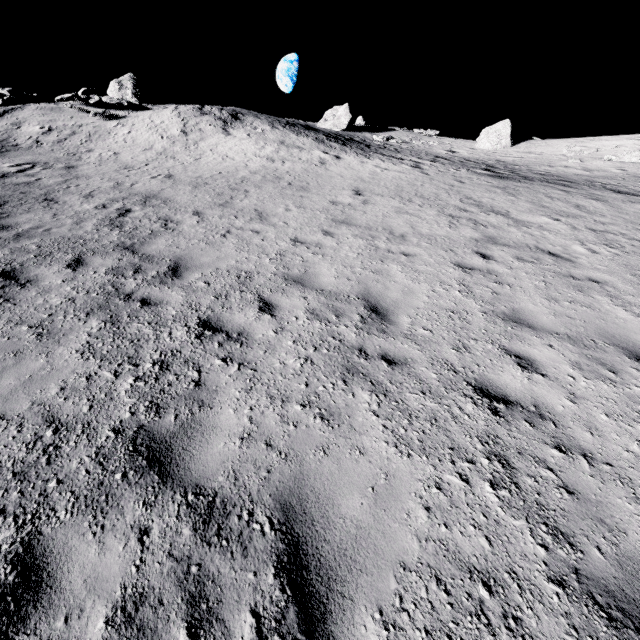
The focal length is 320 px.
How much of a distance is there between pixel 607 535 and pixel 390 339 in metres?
3.08

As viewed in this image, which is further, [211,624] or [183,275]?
[183,275]

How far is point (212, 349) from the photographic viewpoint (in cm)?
453

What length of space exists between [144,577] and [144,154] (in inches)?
787

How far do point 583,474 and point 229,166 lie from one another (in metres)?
17.3

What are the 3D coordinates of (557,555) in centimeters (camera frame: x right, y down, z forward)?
(197, 195, 265)

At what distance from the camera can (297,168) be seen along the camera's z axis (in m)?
16.5

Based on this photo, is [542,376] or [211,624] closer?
[211,624]

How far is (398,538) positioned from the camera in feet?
8.77

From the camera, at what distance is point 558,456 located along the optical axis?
346cm

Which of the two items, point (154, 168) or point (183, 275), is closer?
point (183, 275)

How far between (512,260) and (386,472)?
6.95 m

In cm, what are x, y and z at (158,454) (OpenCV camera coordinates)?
(-159, 132, 314)

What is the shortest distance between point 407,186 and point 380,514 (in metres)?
14.3

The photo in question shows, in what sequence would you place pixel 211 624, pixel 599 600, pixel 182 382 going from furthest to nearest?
pixel 182 382
pixel 599 600
pixel 211 624

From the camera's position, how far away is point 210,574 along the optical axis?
238 centimetres

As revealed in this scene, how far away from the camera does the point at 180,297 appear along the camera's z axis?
5645 mm

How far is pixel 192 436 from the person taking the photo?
3.34 m

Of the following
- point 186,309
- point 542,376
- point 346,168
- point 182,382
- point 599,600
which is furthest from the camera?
point 346,168

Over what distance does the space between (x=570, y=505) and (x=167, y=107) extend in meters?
31.4

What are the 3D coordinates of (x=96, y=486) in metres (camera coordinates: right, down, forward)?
(-1.98, 1.47, 2.83)

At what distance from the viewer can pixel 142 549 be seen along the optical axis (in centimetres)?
247

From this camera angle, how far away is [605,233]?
31.8ft
